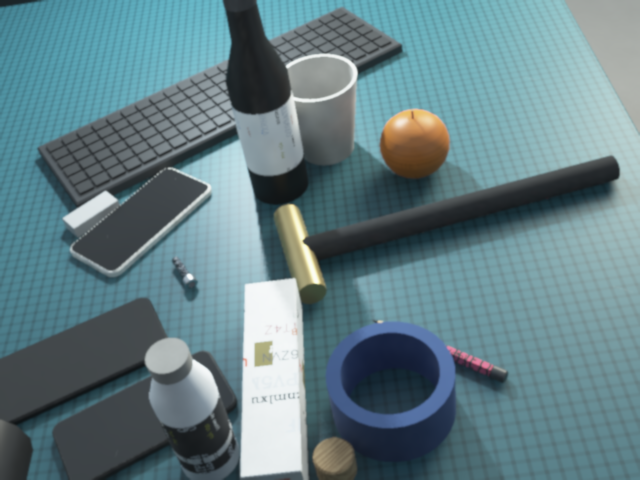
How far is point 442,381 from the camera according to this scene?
618 millimetres

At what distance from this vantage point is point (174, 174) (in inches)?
35.41

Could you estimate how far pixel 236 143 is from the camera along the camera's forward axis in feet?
3.076

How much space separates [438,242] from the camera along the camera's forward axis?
2.580ft

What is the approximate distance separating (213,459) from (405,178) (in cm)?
37.0

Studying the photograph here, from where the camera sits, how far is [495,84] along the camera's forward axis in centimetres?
95.1

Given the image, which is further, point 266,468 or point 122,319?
point 122,319

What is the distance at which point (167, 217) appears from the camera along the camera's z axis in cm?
85.1

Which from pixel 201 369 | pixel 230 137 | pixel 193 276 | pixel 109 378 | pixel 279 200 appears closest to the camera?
pixel 201 369

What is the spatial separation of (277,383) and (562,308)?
0.839 ft

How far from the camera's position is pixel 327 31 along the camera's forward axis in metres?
1.049

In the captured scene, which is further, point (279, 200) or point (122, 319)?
point (279, 200)

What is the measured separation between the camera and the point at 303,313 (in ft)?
2.448

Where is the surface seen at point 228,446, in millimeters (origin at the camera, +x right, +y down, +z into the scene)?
(-69, 156, 626)

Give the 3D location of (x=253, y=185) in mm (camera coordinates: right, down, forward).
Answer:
(-69, -56, 854)

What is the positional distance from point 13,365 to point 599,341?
507mm

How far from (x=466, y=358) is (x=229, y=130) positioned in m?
0.408
